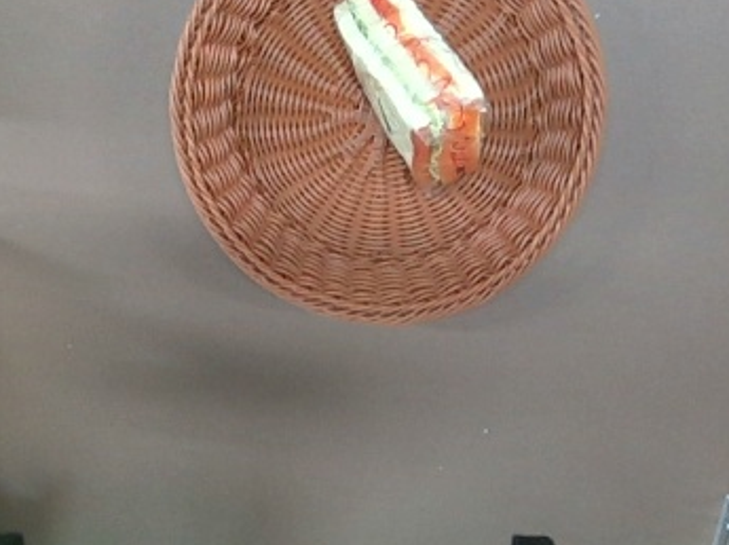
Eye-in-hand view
1. Less than 1300 millimetres from the camera: is that where the basket at (269, 220) is? Yes or no?
Yes.
2. Depth check: is the spot at (53, 250) in front of the spot at (605, 77) from the camera's point of view? Yes or no?
No.
3. how far between the spot at (83, 453) and the basket at (269, 220)
Answer in mm. No need to be exact.
265 millimetres.
4. How far is the spot at (53, 250) from the spot at (391, 288)? Answer in mm. No need to be exact.
271 millimetres.
5. For this image, determine the depth of the spot at (187, 275). Answer in mm. No need to be exact.
643 millimetres.
6. From the spot at (512, 533), how far is the spot at (187, 275)? Answer in mm. No need to be exact.
344 millimetres.
7. From where this photo was taken, how far away is the spot at (512, 533)? Answer in mm. No need to be exact.
688 millimetres.
8. camera to the spot at (391, 288) distance pls
Answer in mm. No need to be exact.
605 millimetres.
